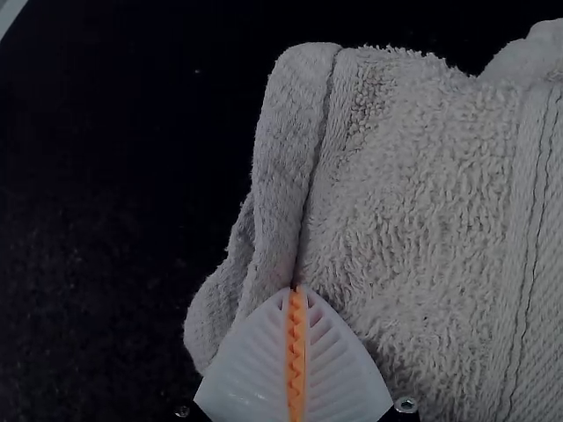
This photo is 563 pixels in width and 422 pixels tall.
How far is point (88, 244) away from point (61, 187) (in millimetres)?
41

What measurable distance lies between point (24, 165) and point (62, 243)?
74mm

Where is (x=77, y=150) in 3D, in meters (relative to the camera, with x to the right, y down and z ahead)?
(-0.095, -0.031, 0.199)

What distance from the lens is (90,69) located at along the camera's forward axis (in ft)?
0.732

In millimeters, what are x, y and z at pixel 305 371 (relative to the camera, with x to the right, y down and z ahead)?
(4, 35, 108)

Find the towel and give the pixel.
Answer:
(414, 192)

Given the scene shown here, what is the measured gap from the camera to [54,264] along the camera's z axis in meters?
0.180

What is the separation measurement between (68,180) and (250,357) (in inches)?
5.17

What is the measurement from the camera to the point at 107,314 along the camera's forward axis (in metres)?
0.157

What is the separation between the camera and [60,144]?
0.686ft

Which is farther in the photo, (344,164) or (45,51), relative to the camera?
(45,51)

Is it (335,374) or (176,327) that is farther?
(176,327)

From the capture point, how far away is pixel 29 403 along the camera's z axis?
0.162m

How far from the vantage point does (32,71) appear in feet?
0.876

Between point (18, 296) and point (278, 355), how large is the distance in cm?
14.1

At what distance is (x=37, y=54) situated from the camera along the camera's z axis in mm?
275

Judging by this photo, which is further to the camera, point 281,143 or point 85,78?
point 85,78

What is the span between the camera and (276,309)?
0.397 ft
